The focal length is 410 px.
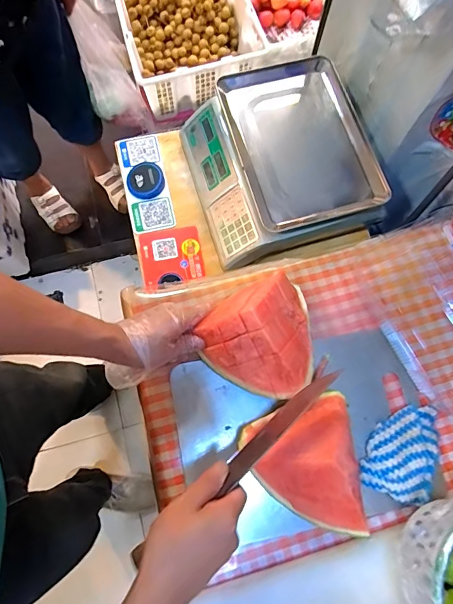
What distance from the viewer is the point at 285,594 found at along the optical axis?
0.493m

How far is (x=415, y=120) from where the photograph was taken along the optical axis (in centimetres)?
69.7

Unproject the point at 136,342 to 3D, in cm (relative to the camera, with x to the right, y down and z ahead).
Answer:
(-10.9, 4.8, 49.4)

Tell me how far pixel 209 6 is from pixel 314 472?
4.210ft

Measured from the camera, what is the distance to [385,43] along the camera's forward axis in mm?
708

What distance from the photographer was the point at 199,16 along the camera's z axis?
1.172 metres

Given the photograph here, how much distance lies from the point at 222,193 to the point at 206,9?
74.8cm

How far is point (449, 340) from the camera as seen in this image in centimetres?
61.3

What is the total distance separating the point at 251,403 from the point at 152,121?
3.088ft

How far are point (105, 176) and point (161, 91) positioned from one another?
0.489 metres

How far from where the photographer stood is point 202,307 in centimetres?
58.0

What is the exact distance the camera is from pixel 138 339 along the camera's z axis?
49.5cm

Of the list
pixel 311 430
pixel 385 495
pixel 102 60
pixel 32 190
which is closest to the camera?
pixel 311 430

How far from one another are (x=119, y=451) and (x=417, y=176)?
1166mm

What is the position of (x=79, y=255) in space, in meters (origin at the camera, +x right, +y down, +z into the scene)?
(-0.540, -0.171, 1.496)

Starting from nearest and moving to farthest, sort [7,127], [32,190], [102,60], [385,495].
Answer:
[385,495], [7,127], [102,60], [32,190]

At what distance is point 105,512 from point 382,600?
0.938m

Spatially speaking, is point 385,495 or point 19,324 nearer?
point 19,324

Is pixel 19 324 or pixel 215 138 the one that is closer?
pixel 19 324

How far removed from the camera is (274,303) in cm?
52.6

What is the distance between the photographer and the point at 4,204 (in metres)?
1.333

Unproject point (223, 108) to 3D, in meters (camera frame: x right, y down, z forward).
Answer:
(-0.005, -0.376, 0.785)
